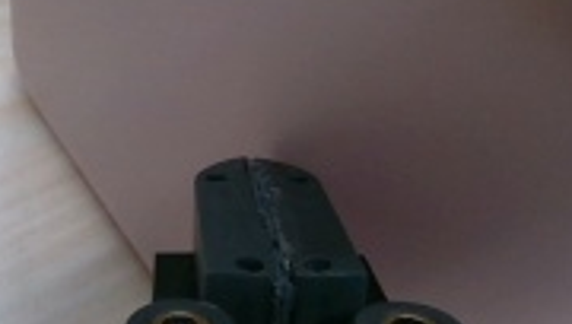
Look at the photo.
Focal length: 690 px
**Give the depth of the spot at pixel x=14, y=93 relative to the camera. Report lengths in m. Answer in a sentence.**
The spot at pixel x=14, y=93 appears at a camera distance of 0.186 metres.

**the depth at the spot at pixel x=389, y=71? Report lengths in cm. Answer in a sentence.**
The camera sees the spot at pixel x=389, y=71 at a depth of 8.3 centimetres.

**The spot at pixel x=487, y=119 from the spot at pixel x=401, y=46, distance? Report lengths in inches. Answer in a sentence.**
The distance separating the spot at pixel x=487, y=119 and the spot at pixel x=401, y=46 is roughly 0.5 inches.

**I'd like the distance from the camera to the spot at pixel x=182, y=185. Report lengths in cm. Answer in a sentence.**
From where the picture was taken, the spot at pixel x=182, y=185 is about 13.9 centimetres away.

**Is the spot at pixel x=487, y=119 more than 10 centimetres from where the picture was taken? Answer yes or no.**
No.

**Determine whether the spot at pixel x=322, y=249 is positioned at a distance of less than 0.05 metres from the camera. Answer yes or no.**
No.

